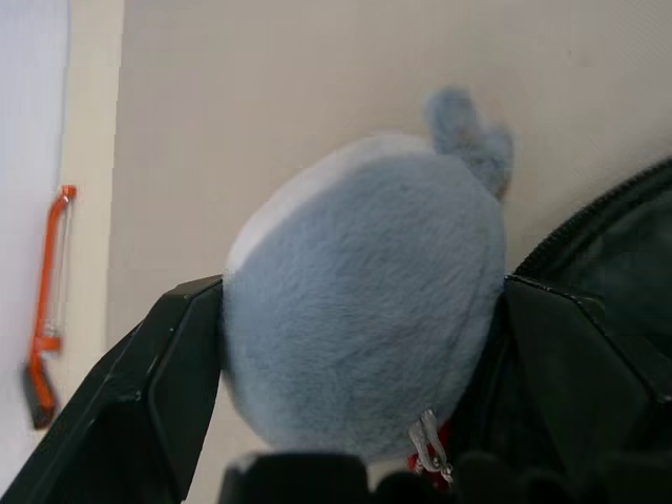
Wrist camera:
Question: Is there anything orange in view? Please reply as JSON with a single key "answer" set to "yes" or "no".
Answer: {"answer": "yes"}

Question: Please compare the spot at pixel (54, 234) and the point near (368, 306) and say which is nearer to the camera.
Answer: The point near (368, 306)

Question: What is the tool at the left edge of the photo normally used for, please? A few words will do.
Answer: Sawing through material

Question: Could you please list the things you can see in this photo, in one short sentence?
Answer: There is a fluffy blue-grey and white plush, an orange-framed saw, a dark zippered case and black gripper jaws on a pale surface.

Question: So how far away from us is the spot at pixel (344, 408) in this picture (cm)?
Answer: Roughly 8.3 cm

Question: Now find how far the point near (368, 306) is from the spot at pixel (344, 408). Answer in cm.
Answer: Roughly 2.2 cm

